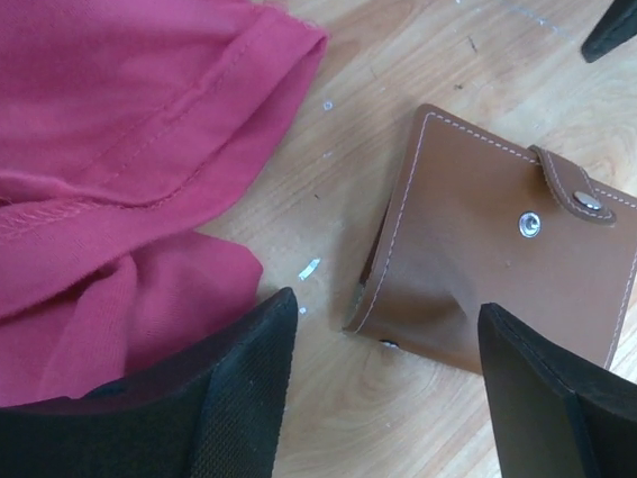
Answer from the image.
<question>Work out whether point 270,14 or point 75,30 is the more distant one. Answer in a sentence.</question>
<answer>The farther one is point 270,14.</answer>
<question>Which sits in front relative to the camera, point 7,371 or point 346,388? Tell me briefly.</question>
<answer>Going with point 7,371.</answer>
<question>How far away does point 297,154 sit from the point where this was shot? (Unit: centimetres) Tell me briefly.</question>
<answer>Somewhere near 16.0 centimeters.</answer>
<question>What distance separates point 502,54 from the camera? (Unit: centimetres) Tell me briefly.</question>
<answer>Looks like 18.3 centimeters.</answer>
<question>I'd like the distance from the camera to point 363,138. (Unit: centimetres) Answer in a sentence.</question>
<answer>Its depth is about 16.6 centimeters.</answer>
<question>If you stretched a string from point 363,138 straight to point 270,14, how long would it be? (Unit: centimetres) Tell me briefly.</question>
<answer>About 4.7 centimeters, straight-line.</answer>
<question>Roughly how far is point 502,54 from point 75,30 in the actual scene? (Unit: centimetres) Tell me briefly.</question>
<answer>Roughly 14.4 centimeters in a straight line.</answer>
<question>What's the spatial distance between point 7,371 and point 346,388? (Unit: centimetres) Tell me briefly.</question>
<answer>Estimated: 9.4 centimeters.</answer>
